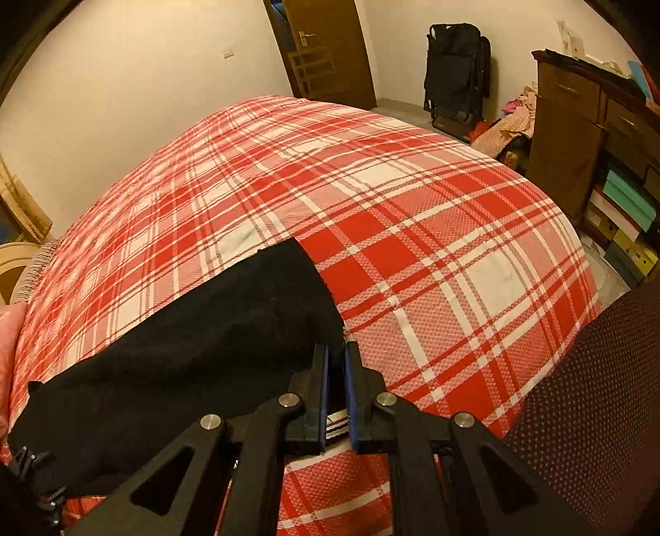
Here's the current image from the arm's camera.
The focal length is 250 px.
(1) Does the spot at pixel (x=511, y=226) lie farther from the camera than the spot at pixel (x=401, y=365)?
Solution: yes
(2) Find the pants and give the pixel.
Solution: (x=198, y=351)
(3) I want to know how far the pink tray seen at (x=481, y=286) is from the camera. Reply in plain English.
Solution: I can't find the pink tray in this picture.
